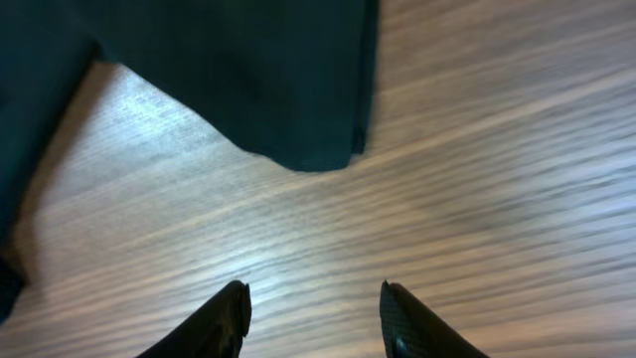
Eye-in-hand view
**Question:** Which direction along each gripper axis, and how far, to get the fingertips on the black cloth at (297,139)?
[a] left by 0.8 cm, down by 2.6 cm and forward by 7.0 cm [b] left by 0.8 cm, up by 2.6 cm and forward by 7.0 cm
**Answer:** [b]

